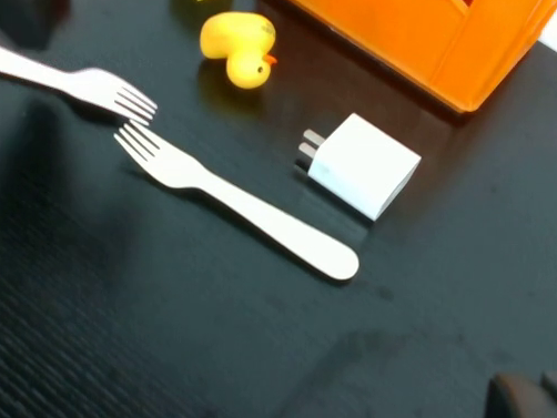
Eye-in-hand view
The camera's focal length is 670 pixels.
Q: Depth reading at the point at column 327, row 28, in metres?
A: 0.517 m.
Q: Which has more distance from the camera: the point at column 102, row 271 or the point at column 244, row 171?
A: The point at column 244, row 171.
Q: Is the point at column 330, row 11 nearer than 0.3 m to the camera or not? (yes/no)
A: No.
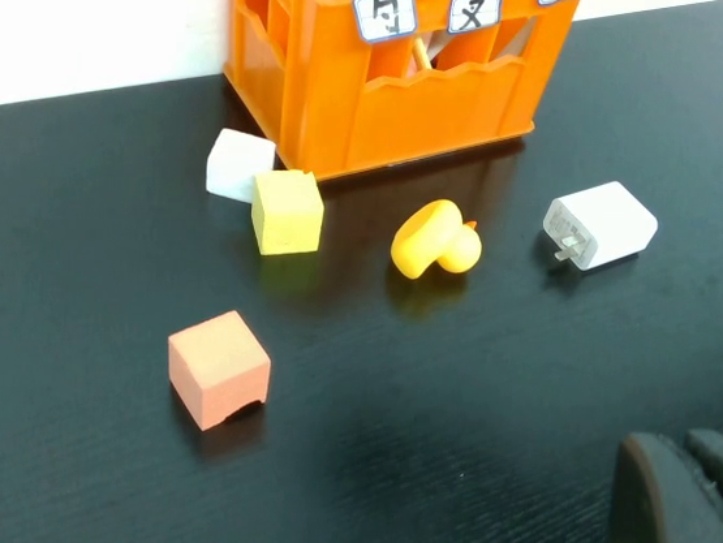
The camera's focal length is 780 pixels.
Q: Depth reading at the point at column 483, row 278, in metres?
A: 0.493 m.
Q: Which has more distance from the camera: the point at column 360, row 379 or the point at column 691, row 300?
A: The point at column 691, row 300.
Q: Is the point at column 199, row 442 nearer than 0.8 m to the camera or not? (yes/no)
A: Yes.
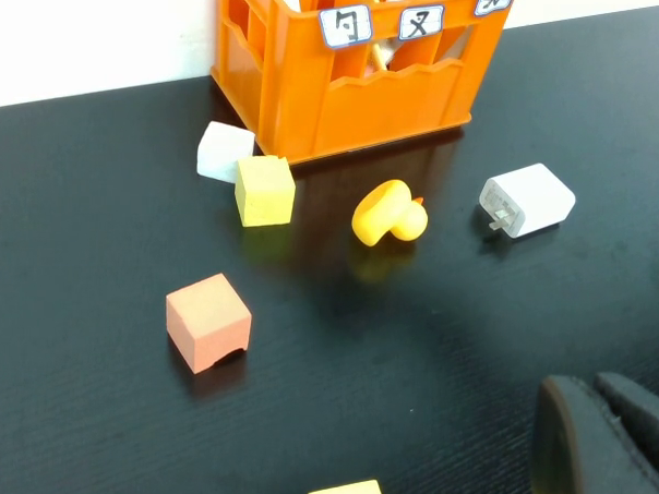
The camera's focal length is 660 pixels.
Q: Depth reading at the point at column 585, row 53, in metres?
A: 0.727 m.
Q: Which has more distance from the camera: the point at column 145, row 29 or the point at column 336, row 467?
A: The point at column 145, row 29.
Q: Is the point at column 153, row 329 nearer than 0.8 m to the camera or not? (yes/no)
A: Yes.
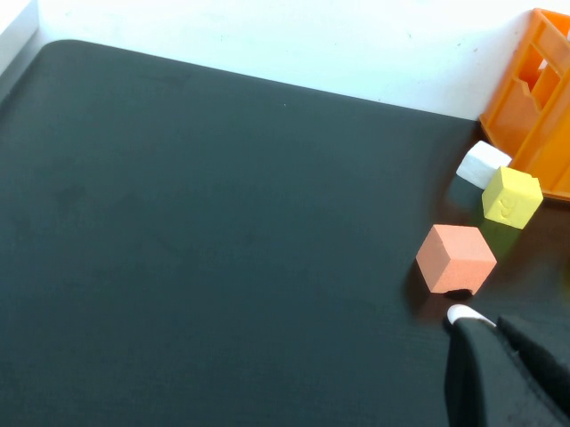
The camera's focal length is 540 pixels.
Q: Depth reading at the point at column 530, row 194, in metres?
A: 0.462 m.
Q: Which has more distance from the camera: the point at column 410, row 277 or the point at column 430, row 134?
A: The point at column 430, row 134.
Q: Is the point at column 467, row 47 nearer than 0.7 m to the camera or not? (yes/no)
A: Yes.
